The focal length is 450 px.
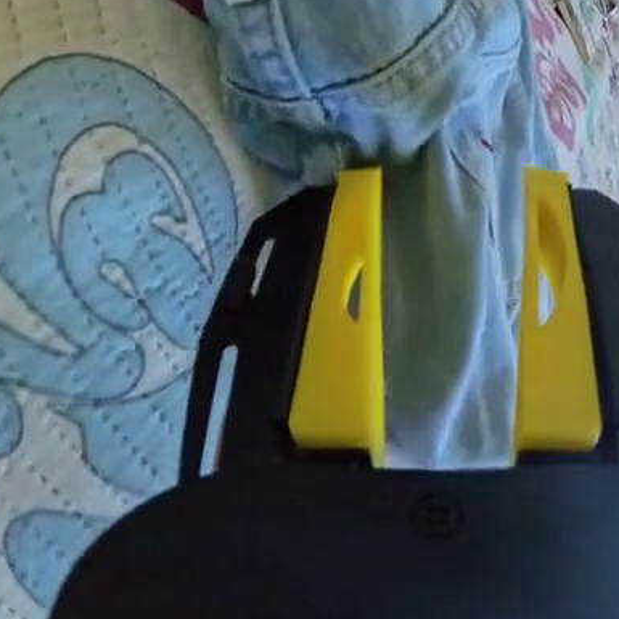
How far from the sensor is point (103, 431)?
121 millimetres

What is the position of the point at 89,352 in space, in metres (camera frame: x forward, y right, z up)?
(0.116, -0.057, -0.014)

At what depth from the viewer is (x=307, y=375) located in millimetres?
80

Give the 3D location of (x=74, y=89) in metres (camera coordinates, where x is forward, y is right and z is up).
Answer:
(0.109, -0.068, 0.052)

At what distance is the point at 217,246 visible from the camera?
0.138 metres

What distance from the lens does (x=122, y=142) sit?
0.119m

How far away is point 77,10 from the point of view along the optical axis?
10.5 centimetres

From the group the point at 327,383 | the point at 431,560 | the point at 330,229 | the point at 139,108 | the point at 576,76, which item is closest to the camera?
the point at 431,560

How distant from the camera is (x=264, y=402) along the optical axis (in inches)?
3.07

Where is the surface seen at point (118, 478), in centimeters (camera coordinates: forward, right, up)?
(12.4, -5.4, -4.9)

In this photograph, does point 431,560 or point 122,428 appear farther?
point 122,428

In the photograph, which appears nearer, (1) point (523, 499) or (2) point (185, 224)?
(1) point (523, 499)

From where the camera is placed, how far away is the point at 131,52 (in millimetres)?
117

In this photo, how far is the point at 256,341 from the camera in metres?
0.085

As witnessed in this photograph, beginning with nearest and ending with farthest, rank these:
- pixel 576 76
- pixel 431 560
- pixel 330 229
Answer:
pixel 431 560 < pixel 330 229 < pixel 576 76

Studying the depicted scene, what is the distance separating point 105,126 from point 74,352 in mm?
59

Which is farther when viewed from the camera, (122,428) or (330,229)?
(122,428)

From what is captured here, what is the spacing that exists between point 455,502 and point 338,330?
0.123 ft

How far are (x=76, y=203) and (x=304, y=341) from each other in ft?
0.238

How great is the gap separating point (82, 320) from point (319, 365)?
6.9 cm

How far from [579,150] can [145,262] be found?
24.31 inches

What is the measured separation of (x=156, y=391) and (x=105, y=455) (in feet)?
0.077

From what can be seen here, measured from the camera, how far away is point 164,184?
0.415ft
